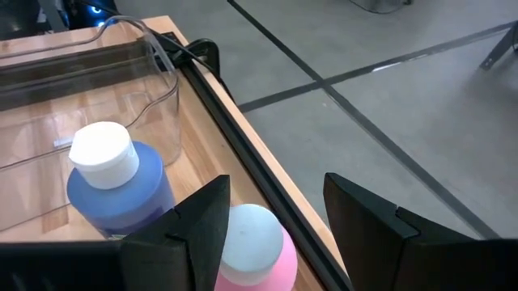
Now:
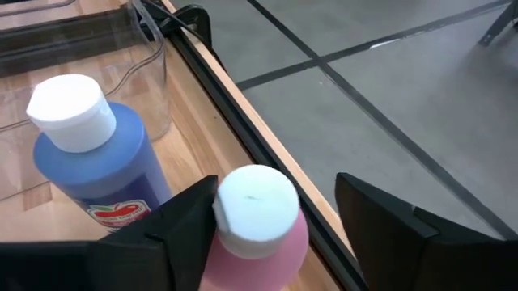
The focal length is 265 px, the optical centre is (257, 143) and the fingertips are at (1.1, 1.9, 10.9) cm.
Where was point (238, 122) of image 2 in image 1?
[245, 152]
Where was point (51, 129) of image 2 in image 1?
[88, 171]
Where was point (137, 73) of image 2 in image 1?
[153, 107]
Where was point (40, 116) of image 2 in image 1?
[80, 161]
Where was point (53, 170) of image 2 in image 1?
[84, 203]
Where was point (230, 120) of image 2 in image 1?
[237, 149]
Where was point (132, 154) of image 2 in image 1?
[152, 190]
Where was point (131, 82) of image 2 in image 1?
[147, 114]
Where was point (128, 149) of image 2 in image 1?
[149, 186]
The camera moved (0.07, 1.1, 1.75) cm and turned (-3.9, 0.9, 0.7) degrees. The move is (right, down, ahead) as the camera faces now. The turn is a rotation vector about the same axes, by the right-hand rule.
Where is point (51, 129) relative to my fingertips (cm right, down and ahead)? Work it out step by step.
In image 1: (88, 171)
Lens distortion: small
With the camera's turn undone = (88, 171) rotated by (3.9, -0.9, -0.7) degrees = (83, 155)
Parallax in x = 83 - 51 = 32 px
Pixels from centre = 83 - 257 = -174 px
Depth = (focal length * move right - pixels from centre * move ahead) / parallax = (265 * 0.07 - (-174) * 1.75) / 32 = (18.55 - (-304.5)) / 32 = 323.05 / 32 = 10.1 cm
Right of the camera: about -8.0 cm
Down from the camera: about -0.5 cm
Offset = (right, down, depth) - fingertips = (-8.0, -0.5, 10.1) - (1.1, 1.9, 10.9) = (-9.1, -2.4, -0.8) cm
Between the fingers? no
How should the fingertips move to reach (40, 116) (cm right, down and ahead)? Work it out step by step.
In image 1: (80, 161)
Lens distortion: small
With the camera's turn undone = (80, 161) rotated by (3.9, -0.9, -0.7) degrees = (75, 145)
Parallax in x = 75 - 40 = 35 px
Pixels from centre = 75 - 257 = -182 px
Depth = (focal length * move right - pixels from centre * move ahead) / parallax = (265 * 0.07 - (-182) * 1.75) / 35 = (18.55 - (-318.5)) / 35 = 337.05 / 35 = 9.6 cm
Right of the camera = (x - centre x) * depth / focal length = (40 - 257) * 9.6 / 265 = -7.9 cm
Down from the camera = (y - centre y) * depth / focal length = (116 - 143) * 9.6 / 265 = -1.0 cm
Offset = (right, down, depth) - fingertips = (-7.9, -1.0, 9.6) - (1.1, 1.9, 10.9) = (-9.0, -2.9, -1.3) cm
Between the fingers? no
